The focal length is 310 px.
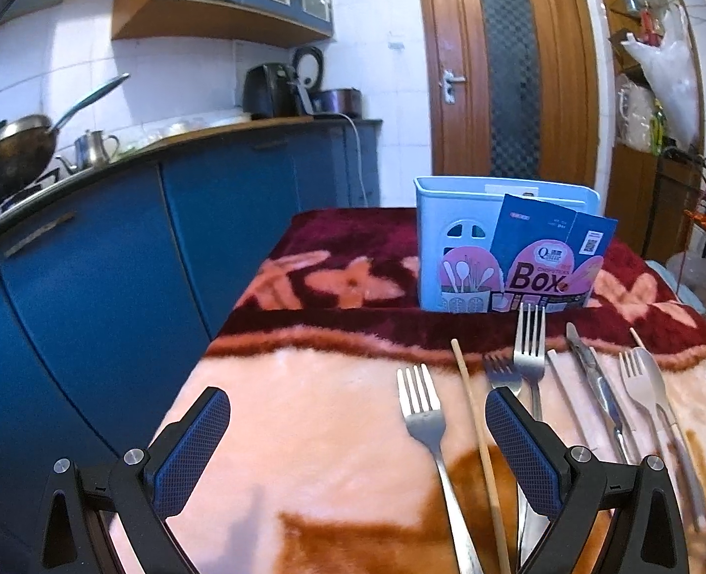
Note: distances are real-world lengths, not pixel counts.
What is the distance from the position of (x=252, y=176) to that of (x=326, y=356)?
2.214 feet

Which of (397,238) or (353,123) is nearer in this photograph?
(397,238)

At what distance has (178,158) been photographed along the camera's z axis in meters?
0.53

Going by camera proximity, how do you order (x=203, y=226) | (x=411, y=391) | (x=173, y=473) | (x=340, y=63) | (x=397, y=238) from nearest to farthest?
1. (x=173, y=473)
2. (x=411, y=391)
3. (x=397, y=238)
4. (x=203, y=226)
5. (x=340, y=63)

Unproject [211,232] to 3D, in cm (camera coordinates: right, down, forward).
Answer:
(-33.3, -13.1, 66.0)

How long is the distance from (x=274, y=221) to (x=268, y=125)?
11.21 inches

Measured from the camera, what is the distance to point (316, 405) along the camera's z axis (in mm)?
186

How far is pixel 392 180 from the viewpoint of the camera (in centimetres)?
157.5

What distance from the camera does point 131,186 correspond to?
0.45 m

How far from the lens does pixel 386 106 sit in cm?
138.3

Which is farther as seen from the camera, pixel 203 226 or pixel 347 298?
pixel 203 226

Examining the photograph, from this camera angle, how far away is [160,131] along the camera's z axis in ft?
2.40

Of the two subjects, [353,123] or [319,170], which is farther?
[353,123]

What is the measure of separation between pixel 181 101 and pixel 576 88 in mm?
1731

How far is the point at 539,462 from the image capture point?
0.06 metres

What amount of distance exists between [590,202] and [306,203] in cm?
89.3

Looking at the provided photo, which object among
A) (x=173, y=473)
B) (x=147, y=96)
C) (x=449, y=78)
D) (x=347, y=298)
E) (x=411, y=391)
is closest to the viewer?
(x=173, y=473)

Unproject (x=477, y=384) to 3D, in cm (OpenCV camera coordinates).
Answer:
(8.3, 6.4, 18.6)

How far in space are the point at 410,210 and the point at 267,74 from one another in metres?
0.93

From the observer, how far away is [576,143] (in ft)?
3.46

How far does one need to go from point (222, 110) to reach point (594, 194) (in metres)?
1.40

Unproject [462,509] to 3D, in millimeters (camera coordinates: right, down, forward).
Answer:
(54, 110, 115)

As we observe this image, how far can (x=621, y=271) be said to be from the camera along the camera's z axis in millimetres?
298
